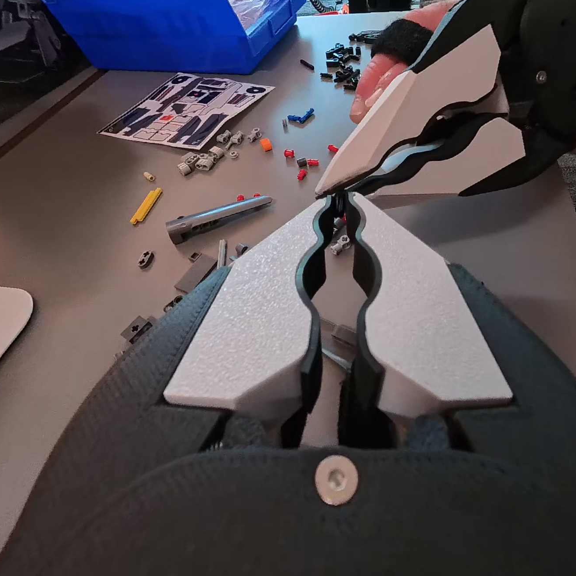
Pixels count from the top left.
Is the camera more than 10 centimeters away from the long grey beam @ column 219, row 214? Yes.
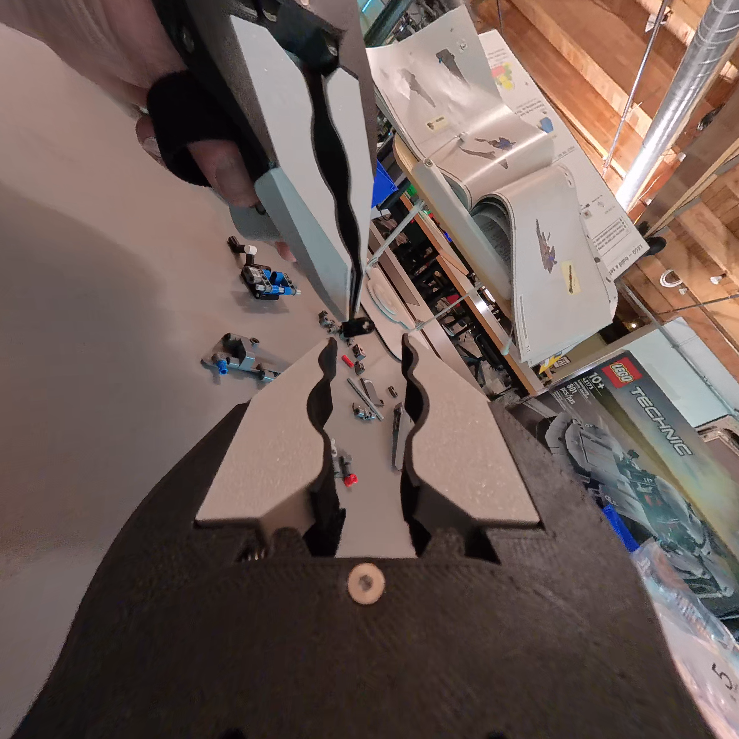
Is the camera more than 20 centimeters away from the spot at pixel column 547, row 193? Yes.
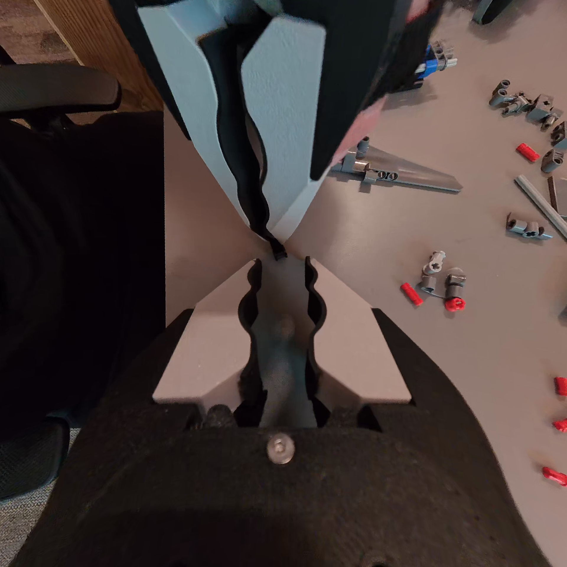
Is the camera more than 7 centimeters away from the black pin @ column 278, row 253? Yes.
